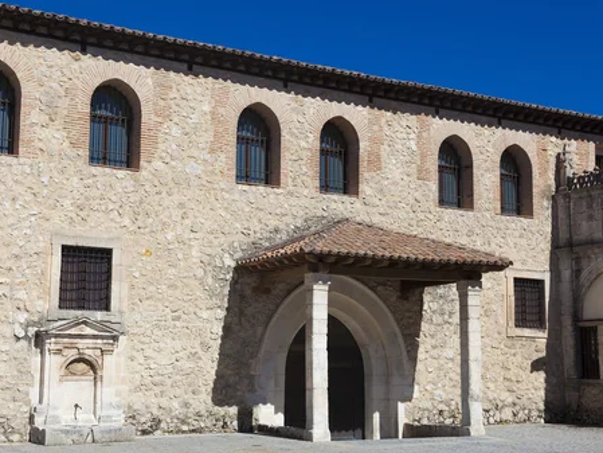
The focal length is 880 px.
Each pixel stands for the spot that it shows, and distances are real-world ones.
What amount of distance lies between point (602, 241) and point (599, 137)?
10.2 ft

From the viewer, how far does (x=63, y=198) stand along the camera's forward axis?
14927 mm

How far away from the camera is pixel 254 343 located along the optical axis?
16350mm

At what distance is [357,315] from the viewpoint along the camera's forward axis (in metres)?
17.7

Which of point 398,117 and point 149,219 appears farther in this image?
point 398,117

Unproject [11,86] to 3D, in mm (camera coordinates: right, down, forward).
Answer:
(-4953, -2384, 14979)

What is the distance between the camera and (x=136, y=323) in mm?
15223

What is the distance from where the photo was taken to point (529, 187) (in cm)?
2019

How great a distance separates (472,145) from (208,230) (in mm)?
6623

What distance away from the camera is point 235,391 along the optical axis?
52.6 feet

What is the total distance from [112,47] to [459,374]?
955cm

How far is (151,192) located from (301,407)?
5167mm

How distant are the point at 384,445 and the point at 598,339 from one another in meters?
7.77

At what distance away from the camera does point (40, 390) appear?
14.3m

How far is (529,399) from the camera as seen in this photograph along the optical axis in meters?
19.3

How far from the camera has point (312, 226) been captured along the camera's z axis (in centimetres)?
1730

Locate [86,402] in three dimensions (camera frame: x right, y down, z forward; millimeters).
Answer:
(-3600, 2947, 14611)

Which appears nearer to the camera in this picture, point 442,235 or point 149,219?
point 149,219

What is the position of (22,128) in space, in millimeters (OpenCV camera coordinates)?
(-4680, -1642, 14686)

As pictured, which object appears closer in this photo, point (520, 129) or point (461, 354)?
point (461, 354)

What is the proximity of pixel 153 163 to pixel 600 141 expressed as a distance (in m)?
11.4
